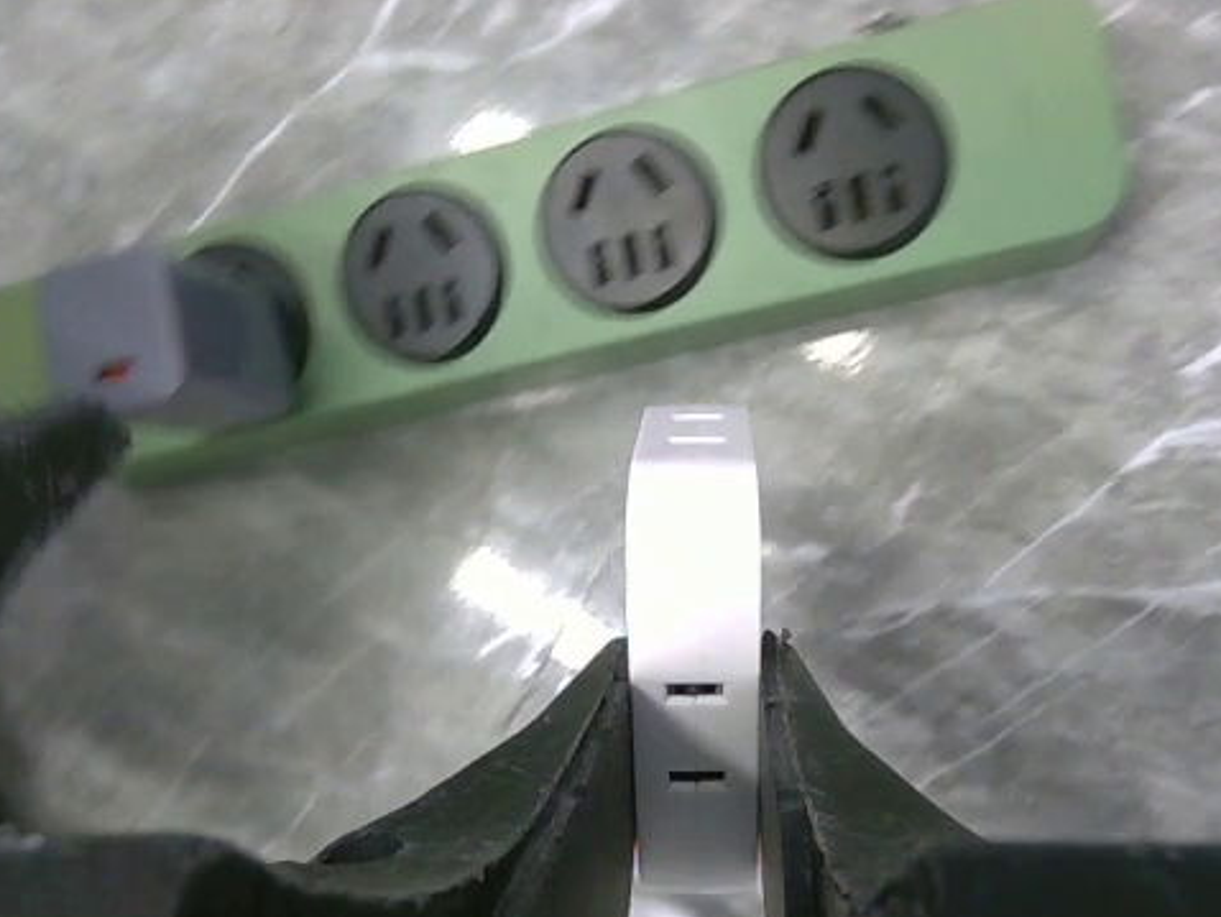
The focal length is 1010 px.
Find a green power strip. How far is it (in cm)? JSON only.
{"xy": [1012, 72], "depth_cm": 18.2}
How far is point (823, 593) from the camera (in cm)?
22.4
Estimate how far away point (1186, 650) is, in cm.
21.1
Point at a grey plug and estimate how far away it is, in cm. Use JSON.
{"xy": [185, 343], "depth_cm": 17.8}
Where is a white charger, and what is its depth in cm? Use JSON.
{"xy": [696, 484], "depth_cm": 12.5}
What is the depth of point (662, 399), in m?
0.23
